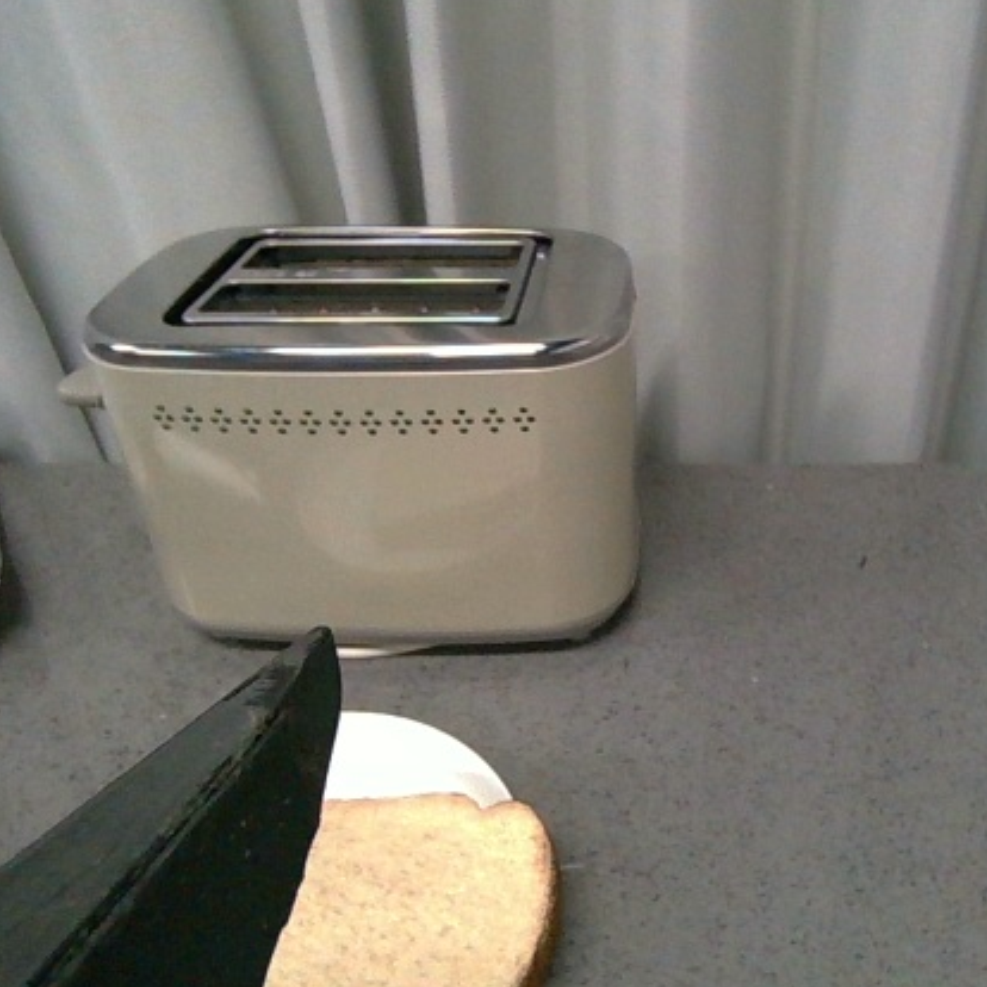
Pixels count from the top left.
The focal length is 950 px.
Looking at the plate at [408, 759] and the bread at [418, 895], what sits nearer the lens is the bread.
